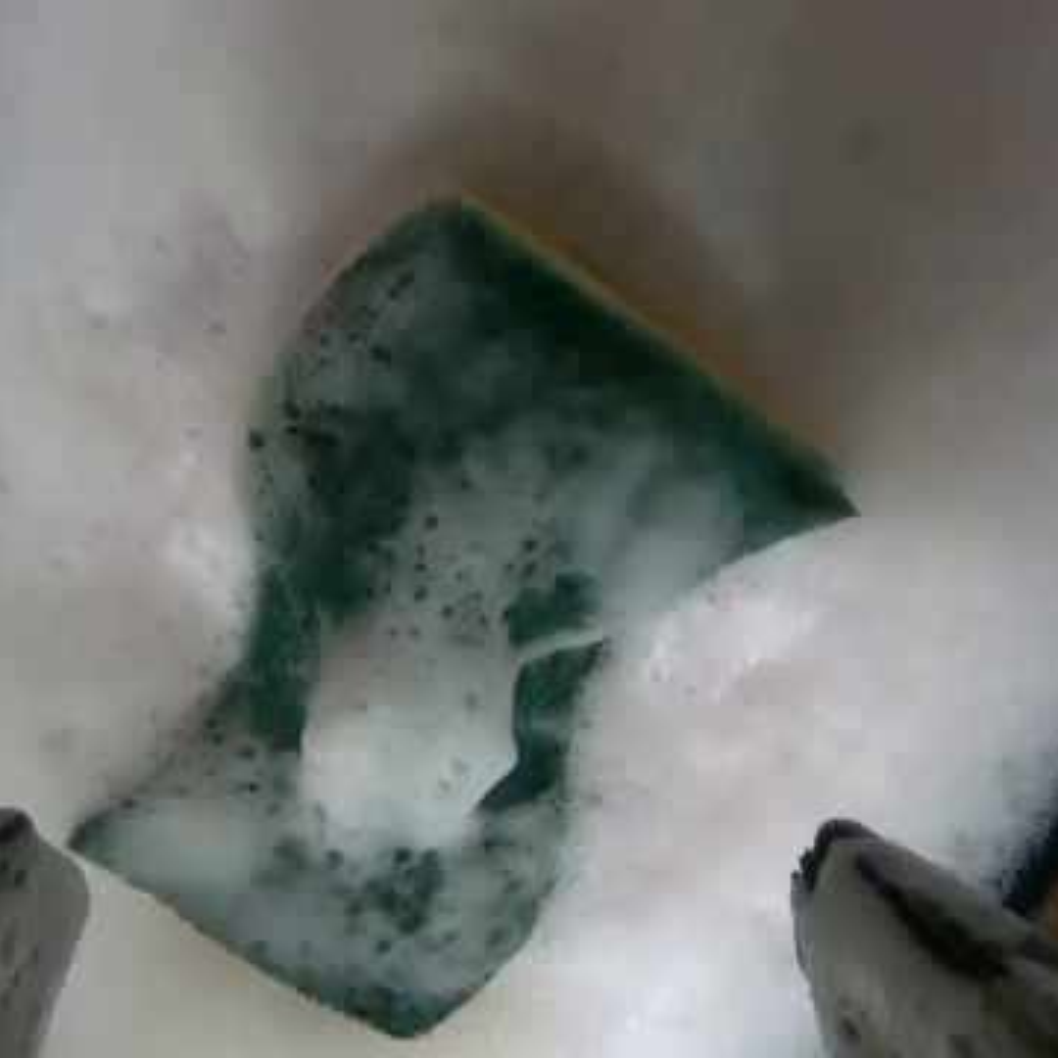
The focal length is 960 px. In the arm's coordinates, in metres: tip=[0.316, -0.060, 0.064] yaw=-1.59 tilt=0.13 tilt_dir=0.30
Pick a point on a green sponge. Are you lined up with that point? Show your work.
Green sponge: at (474, 592)
Going straight down, the gripper lands at: (430, 654)
Gap right in the picture ≈ 0.007 m
Gap up in the picture ≈ 0.009 m
Picture right, in the arm's axes = (cos(yaw), sin(yaw)) = (cos(-1.59), sin(-1.59)) = (-0.019, -1.000)
Picture up, in the arm's axes = (-sin(yaw), cos(yaw)) = (1.000, -0.019)
Move = gap right × picture right + gap up × picture up = 0.007 × (-0.019, -1.000) + 0.009 × (1.000, -0.019) = (0.009, -0.007) m
New position = tip + move = (0.316, -0.060) + (0.009, -0.007) = (0.325, -0.067) m
Distance to move = √(0.009² + (-0.007)²) = 0.011 m
Lined up (within 0.02 m)? 0.011 < 0.02, so yes
